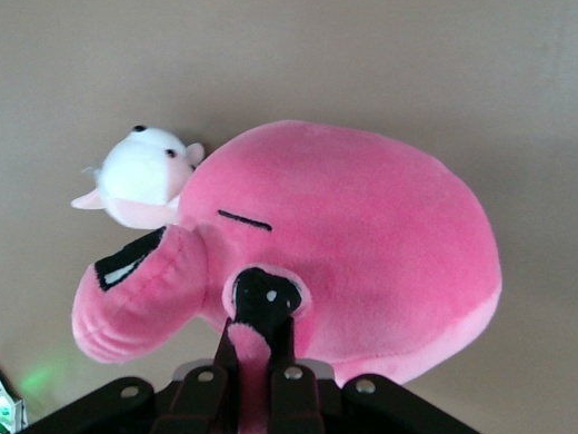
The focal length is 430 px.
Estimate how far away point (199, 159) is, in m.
0.575
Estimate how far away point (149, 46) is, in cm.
59.3
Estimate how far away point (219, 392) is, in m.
0.110
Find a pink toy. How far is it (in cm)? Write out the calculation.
Position in the image: (350, 214)
Edges: (145, 236), (498, 268)
Span in pixels = sqrt((498 - 145)^2 + (268 - 236)^2) = 354 px
True span ≈ 16.3 cm
Depth = focal length * true span / span in pixels = 430 * 16.3 / 354 = 19.8 cm
